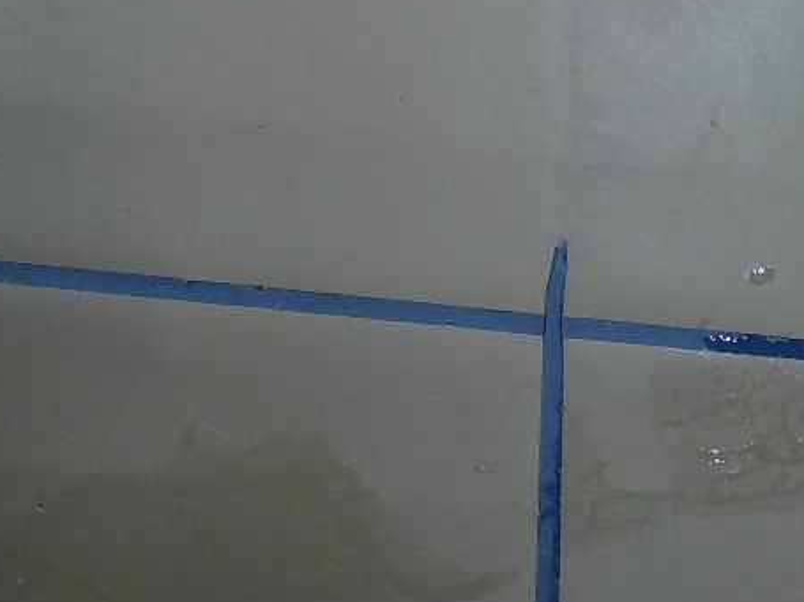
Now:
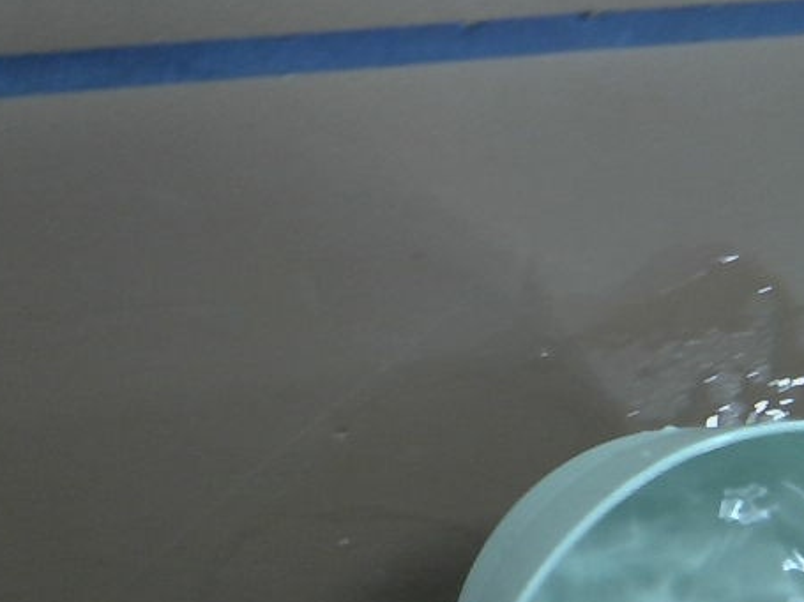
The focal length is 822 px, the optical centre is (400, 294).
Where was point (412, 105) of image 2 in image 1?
[141, 318]
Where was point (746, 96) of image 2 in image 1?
[352, 352]
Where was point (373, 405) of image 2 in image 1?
[66, 492]
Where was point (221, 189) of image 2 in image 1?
[15, 344]
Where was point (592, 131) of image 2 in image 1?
[248, 354]
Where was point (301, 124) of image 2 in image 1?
[72, 317]
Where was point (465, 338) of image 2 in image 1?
[136, 463]
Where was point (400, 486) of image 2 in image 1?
[68, 550]
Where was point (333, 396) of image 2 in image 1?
[42, 480]
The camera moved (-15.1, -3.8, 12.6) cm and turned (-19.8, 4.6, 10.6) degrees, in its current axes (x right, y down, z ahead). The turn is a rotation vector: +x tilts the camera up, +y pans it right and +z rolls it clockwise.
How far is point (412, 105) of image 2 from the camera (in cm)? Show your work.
Match in image 1: (141, 318)
Lens distortion: small
Corrected for the turn = (141, 318) rotated by (19.8, -4.6, -10.6) degrees = (36, 82)
Disparity in x = 36 - 412 = -376 px
Pixels from centre = 36 - 400 = -364 px
Depth = (focal length * move right - pixels from centre * move ahead) / disparity = (822 * (-15.1) - (-364) * 12.6) / (-376) = (-12412.2 - (-4586.4)) / (-376) = -7825.8 / (-376) = 20.8 cm
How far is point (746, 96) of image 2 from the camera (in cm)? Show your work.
Match in image 1: (352, 352)
Lens distortion: small
Corrected for the turn = (352, 352) rotated by (19.8, -4.6, -10.6) degrees = (267, 78)
Disparity in x = 267 - 746 = -479 px
Pixels from centre = 267 - 400 = -133 px
Depth = (focal length * move right - pixels from centre * move ahead) / disparity = (822 * (-15.1) - (-133) * 12.6) / (-479) = (-12412.2 - (-1675.8)) / (-479) = -10736.4 / (-479) = 22.4 cm
